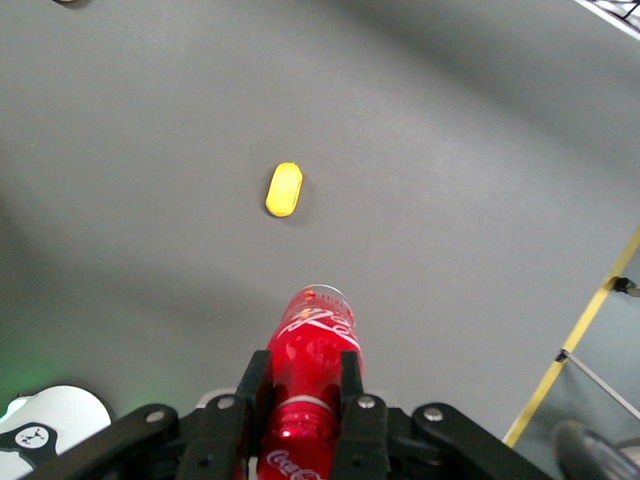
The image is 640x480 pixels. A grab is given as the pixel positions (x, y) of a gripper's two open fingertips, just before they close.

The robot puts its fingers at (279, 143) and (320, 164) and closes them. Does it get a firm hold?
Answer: No

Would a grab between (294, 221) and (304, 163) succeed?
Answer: No

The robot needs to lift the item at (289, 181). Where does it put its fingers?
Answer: [[266, 183], [305, 195]]

